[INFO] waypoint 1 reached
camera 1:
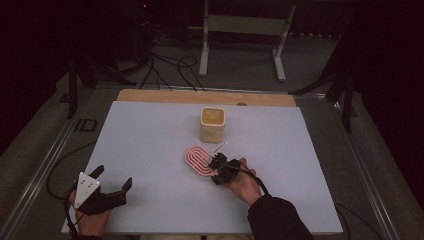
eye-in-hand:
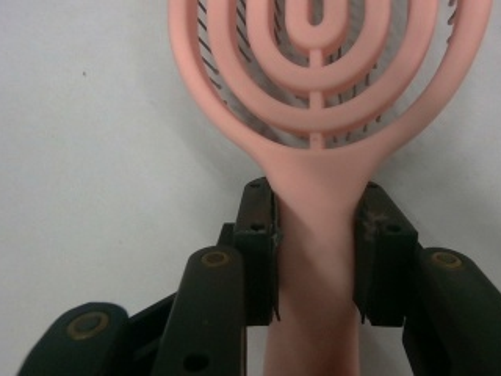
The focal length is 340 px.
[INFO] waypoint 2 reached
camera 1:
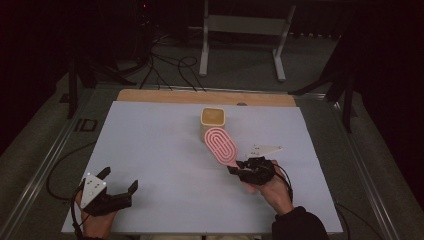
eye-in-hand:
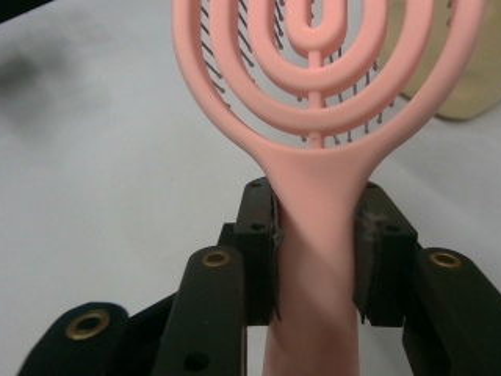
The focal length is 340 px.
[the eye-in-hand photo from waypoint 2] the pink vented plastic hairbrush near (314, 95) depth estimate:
71 mm.
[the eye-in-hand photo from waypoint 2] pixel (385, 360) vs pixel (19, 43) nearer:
Pixel (385, 360).
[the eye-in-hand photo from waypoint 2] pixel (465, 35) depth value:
59 mm.
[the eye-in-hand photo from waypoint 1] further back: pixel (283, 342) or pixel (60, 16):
Pixel (60, 16).
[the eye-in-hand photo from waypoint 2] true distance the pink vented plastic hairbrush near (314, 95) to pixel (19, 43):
434 mm.
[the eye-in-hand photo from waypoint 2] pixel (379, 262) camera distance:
64 mm.
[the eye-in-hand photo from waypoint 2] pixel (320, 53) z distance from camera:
72 mm.
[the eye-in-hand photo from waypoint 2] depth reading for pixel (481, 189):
185 mm.
